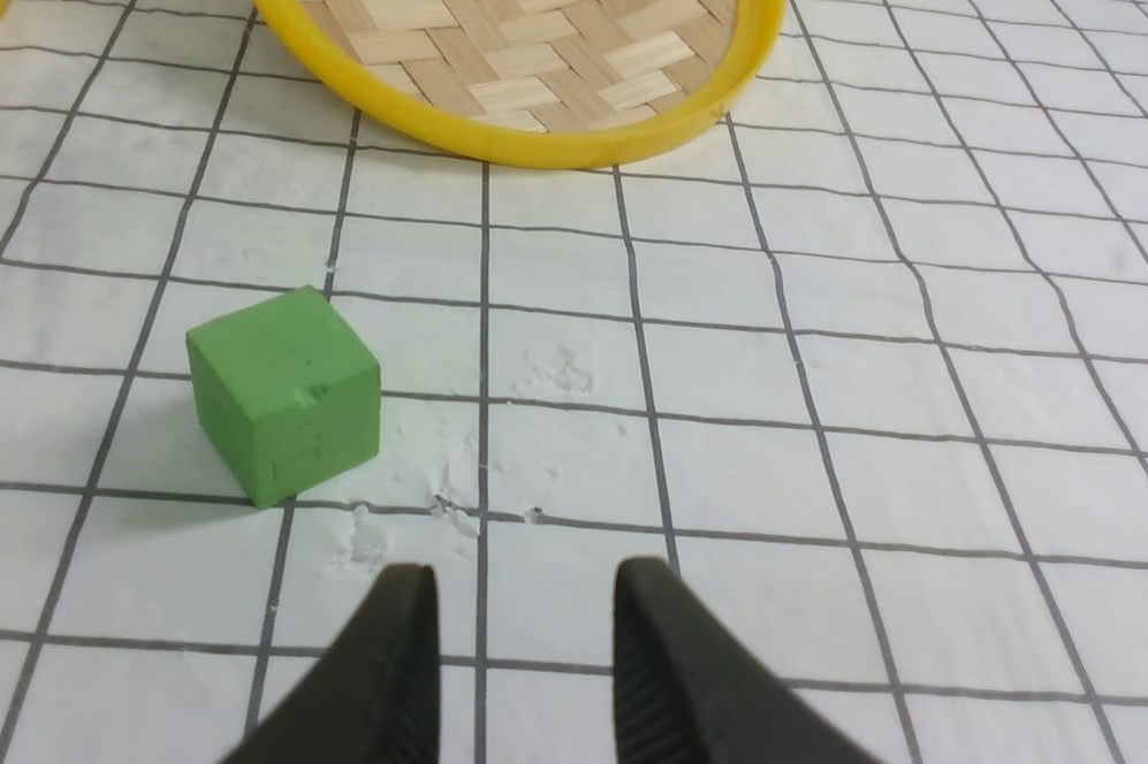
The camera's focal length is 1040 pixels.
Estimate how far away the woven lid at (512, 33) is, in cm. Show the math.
True span ≈ 15.4 cm
Edge pixels: (327, 33), (731, 33)
Span in pixels = 731 - 327 = 404 px
Depth = focal length × true span / span in pixels = 1040 × 15.4 / 404 = 39.6 cm
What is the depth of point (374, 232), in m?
0.34
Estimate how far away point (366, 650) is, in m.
0.09
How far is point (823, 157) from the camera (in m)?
0.40
